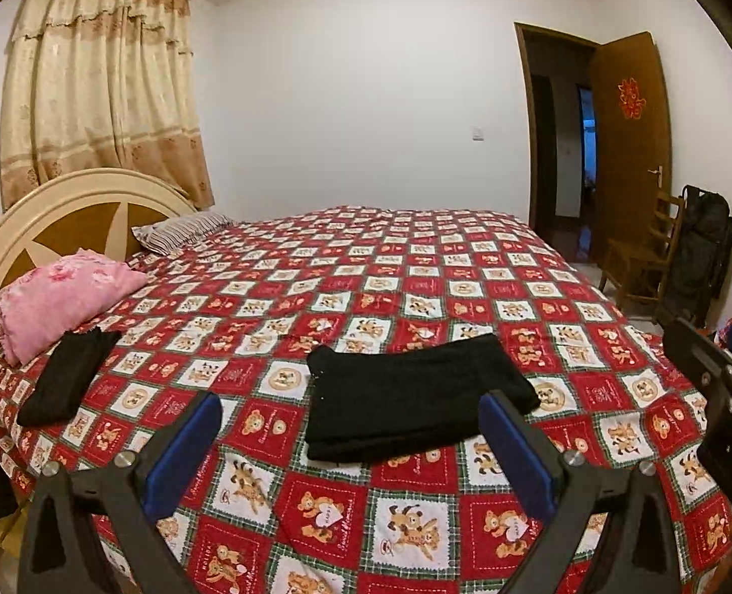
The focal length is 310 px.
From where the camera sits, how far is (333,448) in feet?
0.98

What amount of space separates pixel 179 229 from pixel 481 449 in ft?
5.30

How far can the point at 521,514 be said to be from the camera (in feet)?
0.72

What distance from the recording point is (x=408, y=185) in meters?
2.16

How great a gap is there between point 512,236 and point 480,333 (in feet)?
1.99

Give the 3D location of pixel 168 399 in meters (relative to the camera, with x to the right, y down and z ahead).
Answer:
(-0.306, 0.158, 0.394)

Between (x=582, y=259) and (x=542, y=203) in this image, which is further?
(x=542, y=203)

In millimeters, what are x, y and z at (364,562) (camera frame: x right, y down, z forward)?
(3, 235, 200)

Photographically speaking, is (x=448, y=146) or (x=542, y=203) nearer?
(x=448, y=146)

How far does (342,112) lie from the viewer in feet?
6.39

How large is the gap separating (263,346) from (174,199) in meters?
1.55

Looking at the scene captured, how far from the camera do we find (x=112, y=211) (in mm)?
1106

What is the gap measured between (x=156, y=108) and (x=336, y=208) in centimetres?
131.0

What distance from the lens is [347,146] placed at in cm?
204.8

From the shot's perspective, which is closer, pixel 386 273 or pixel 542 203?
pixel 386 273

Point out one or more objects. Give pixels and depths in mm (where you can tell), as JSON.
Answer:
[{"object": "pink pillow", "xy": [60, 299]}, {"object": "striped pillow", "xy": [181, 229], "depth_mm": 1381}, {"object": "headboard", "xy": [55, 214]}, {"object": "red bear-print bedspread", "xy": [408, 274], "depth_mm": 753}]

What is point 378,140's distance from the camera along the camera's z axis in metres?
2.03

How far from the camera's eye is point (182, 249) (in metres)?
1.25
